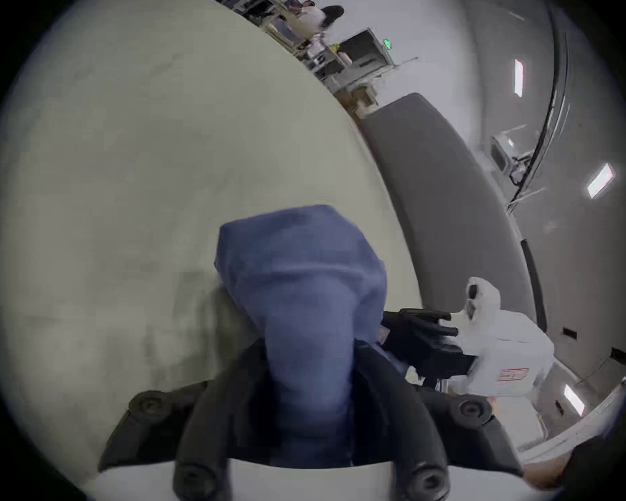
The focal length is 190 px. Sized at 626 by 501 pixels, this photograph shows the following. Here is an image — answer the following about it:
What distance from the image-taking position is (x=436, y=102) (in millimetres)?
4847

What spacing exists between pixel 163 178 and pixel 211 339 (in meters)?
0.114

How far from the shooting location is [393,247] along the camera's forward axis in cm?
54.7

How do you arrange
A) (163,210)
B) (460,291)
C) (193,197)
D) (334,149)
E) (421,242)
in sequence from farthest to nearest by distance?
1. (421,242)
2. (460,291)
3. (334,149)
4. (193,197)
5. (163,210)

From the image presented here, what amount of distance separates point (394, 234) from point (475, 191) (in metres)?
0.469

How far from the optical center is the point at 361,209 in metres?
0.407

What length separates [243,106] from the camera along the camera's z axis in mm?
203

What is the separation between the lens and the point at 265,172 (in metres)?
0.195

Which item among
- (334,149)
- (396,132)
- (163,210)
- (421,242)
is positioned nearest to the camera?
(163,210)

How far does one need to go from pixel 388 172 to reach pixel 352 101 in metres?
5.132

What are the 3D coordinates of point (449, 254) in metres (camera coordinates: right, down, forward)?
(0.570, 0.017, 0.682)

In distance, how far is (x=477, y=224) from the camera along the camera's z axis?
60.8 centimetres

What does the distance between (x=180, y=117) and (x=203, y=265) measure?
14.2 centimetres

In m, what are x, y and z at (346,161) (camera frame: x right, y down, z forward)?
(0.088, -0.234, 0.468)

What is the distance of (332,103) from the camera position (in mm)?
760

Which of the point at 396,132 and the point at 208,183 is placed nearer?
the point at 208,183

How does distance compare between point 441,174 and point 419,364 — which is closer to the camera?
point 419,364

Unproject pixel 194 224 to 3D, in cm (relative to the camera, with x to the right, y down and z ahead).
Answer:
(-8.2, -1.8, 11.7)

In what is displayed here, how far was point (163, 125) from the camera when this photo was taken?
0.108 m

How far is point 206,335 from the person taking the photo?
9.8 cm

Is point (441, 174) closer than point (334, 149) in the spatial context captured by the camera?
No

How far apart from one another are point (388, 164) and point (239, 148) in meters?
0.974

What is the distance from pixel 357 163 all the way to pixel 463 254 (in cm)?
56.5
